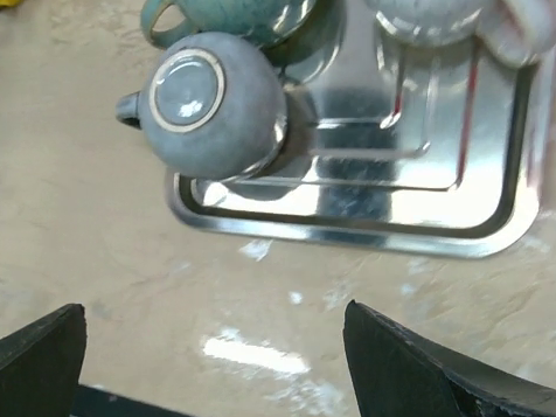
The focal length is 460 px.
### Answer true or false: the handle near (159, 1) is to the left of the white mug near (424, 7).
true

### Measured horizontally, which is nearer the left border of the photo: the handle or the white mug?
the handle

